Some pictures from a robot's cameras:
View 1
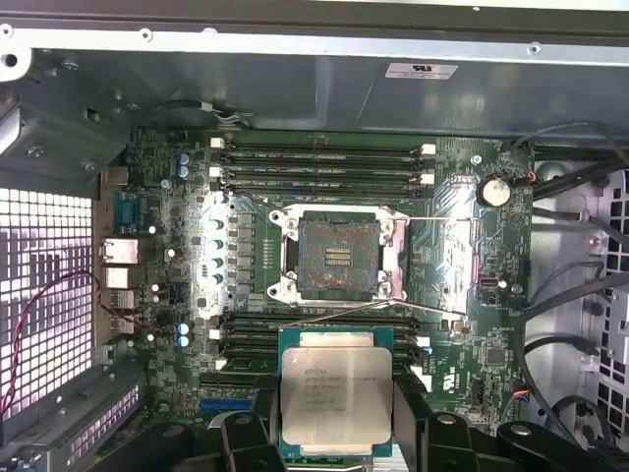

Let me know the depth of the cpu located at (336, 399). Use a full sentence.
The cpu located at (336, 399) is at a depth of 145 mm.
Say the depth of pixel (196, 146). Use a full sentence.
The z-distance from the camera to pixel (196, 146) is 289 mm.
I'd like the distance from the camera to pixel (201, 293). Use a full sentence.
The camera is separated from pixel (201, 293) by 293 mm.
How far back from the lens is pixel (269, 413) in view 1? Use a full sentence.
Pixel (269, 413) in view 1 has a depth from the camera of 116 mm.
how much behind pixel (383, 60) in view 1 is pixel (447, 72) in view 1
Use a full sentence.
With pixel (383, 60) in view 1 set to zero depth, pixel (447, 72) in view 1 sits at 31 mm.
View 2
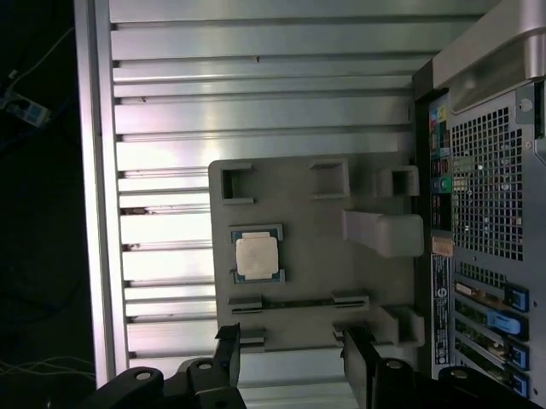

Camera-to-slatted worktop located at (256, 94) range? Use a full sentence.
The scene depth at the slatted worktop located at (256, 94) is 364 mm.
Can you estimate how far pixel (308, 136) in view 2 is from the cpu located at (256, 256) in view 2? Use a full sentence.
The real-world distance between the cpu located at (256, 256) in view 2 and pixel (308, 136) in view 2 is approximately 140 mm.
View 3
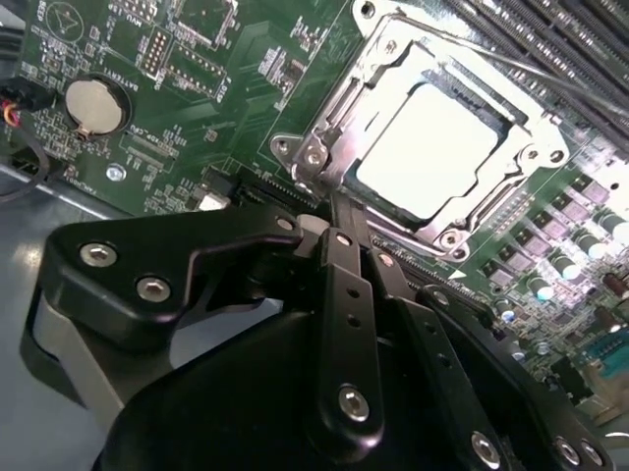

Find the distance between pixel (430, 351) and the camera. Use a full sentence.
In camera coordinates, pixel (430, 351) has a depth of 84 mm.
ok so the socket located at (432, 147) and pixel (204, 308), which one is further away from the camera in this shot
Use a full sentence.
Between the socket located at (432, 147) and pixel (204, 308), the more distant from the lens is the socket located at (432, 147).
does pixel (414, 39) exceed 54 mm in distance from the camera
Yes.
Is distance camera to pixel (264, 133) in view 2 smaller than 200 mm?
No.
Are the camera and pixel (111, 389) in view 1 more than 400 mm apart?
No.
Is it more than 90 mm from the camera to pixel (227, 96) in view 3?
Yes.
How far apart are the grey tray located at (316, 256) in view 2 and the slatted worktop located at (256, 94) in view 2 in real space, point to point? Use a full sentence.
The direct distance between the grey tray located at (316, 256) in view 2 and the slatted worktop located at (256, 94) in view 2 works out to 188 mm.
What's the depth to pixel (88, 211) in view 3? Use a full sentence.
Seen from the camera, pixel (88, 211) in view 3 lies at a depth of 164 mm.
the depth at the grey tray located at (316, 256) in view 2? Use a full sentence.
The range from the camera to the grey tray located at (316, 256) in view 2 is 364 mm.
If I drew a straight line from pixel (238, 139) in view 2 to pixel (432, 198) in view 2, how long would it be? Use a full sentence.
As the crow flies, pixel (238, 139) in view 2 to pixel (432, 198) in view 2 is 214 mm.
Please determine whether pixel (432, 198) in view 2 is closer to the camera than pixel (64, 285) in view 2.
Yes.
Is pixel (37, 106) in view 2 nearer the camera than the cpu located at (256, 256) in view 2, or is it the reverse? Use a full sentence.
Of the cpu located at (256, 256) in view 2 and pixel (37, 106) in view 2, the one nearer the lens is the cpu located at (256, 256) in view 2.
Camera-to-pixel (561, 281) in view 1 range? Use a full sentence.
The z-distance from the camera to pixel (561, 281) in view 1 is 305 mm.
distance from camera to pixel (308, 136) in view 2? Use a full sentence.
Pixel (308, 136) in view 2 has a depth from the camera of 366 mm.
